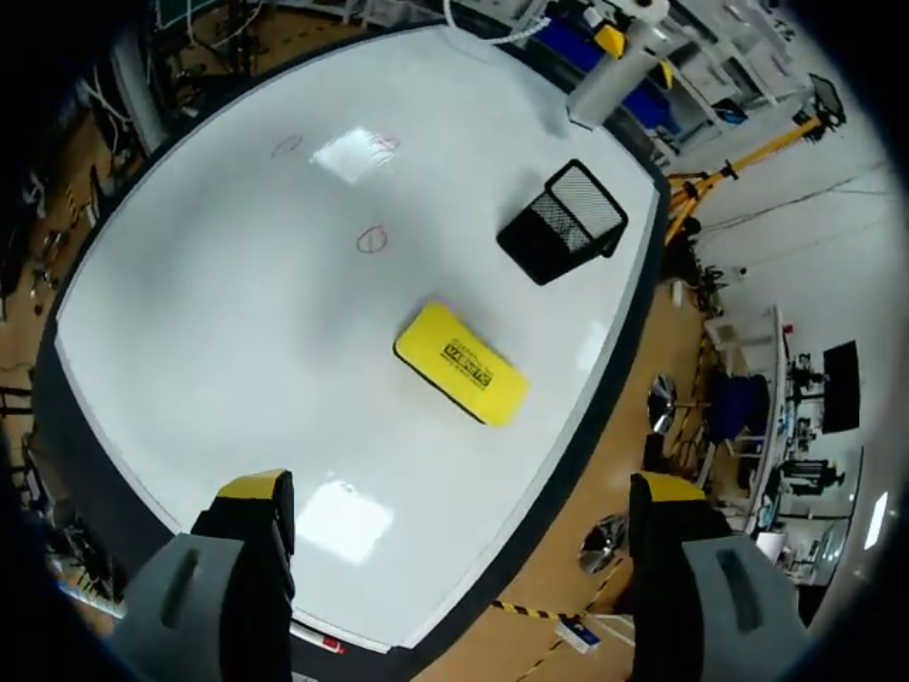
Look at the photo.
Judging by the image, how wide do you think the yellow eraser at x=436, y=344 is?
a: 0.049 m b: 0.094 m
a: 0.049 m
How long would the yellow eraser at x=436, y=344 be if I held it up to a ruler?
a: 0.111 m b: 0.077 m
a: 0.111 m
If I'm looking through this camera, how far away is the yellow eraser at x=436, y=344?
a: 0.227 m b: 0.086 m c: 0.140 m d: 0.367 m
a: 0.227 m
